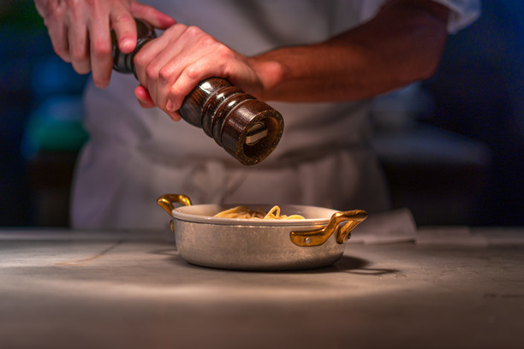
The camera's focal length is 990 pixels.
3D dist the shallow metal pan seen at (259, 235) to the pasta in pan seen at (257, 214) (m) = 0.085
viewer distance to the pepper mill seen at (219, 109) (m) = 0.891
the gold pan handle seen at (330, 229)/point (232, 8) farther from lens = point (232, 8)
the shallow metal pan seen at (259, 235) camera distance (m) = 0.858
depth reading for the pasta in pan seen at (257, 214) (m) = 0.941
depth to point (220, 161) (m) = 1.245
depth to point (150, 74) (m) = 0.959
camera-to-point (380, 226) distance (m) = 1.133
